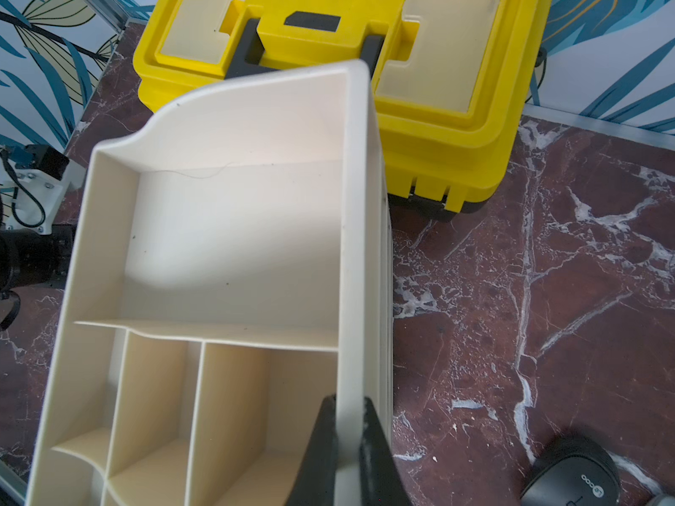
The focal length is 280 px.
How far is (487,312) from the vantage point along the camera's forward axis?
0.336m

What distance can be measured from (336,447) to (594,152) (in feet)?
1.451

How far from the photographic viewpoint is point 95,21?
0.569 m

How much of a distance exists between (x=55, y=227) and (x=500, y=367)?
0.526 meters

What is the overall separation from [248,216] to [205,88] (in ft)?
0.202

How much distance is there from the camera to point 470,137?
7.56 inches

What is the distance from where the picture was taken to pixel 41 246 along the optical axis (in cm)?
30.9

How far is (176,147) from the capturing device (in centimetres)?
15.6

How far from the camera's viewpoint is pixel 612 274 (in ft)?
1.032

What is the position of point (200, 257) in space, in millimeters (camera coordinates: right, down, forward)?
(-78, 2, 164)

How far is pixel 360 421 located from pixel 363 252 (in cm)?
4.5

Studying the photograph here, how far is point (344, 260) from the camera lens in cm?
8.7

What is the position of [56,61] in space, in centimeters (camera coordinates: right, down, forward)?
(-52.5, -33.4, 53.9)

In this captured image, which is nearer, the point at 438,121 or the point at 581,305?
the point at 438,121

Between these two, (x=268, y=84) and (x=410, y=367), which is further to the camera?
(x=410, y=367)

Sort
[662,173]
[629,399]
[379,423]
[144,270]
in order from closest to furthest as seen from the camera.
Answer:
1. [379,423]
2. [144,270]
3. [629,399]
4. [662,173]

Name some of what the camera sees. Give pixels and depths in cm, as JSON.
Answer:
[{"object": "beige organizer", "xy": [228, 228], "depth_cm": 16.2}]

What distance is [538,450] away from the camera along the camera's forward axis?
30.5 centimetres
